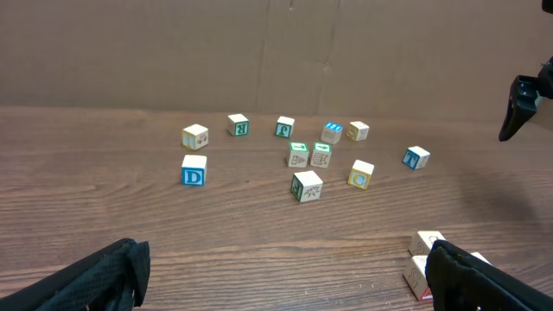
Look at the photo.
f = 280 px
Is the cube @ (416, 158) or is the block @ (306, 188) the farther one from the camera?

In terms of distance to the camera, between the cube @ (416, 158) and the block @ (306, 188) the larger belongs to the cube.

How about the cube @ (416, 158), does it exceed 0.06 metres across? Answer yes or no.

no

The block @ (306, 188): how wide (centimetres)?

The estimated width of the block @ (306, 188) is 4.2 centimetres.

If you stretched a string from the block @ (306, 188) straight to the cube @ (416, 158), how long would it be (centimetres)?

The vector from the block @ (306, 188) to the cube @ (416, 158) has a length of 25.0 centimetres.

